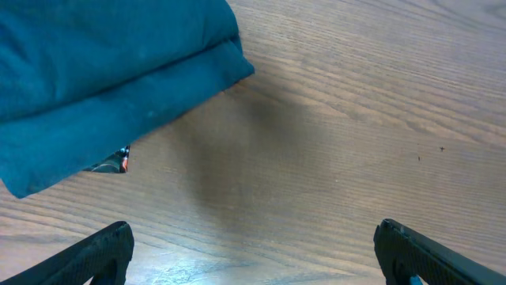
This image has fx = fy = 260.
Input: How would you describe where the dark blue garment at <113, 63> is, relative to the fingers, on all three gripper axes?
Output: left by 4.3 inches, up by 1.6 inches, forward by 5.3 inches
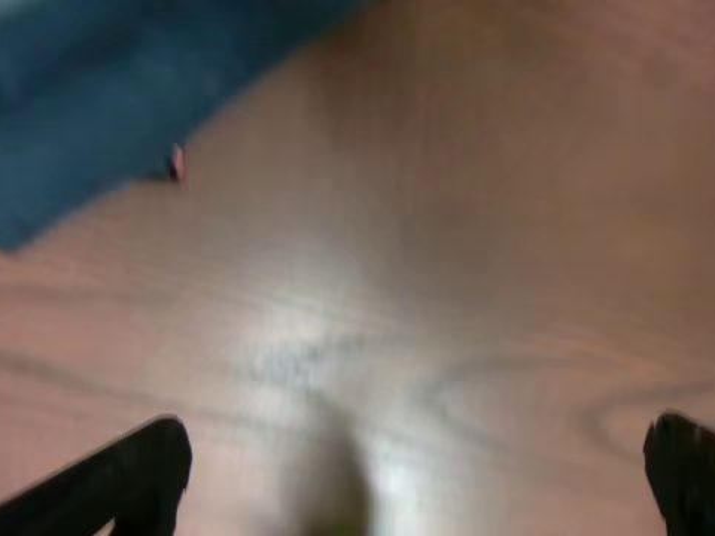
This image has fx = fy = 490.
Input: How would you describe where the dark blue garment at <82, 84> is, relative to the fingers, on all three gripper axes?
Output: left by 5.2 inches, up by 2.2 inches, forward by 5.1 inches
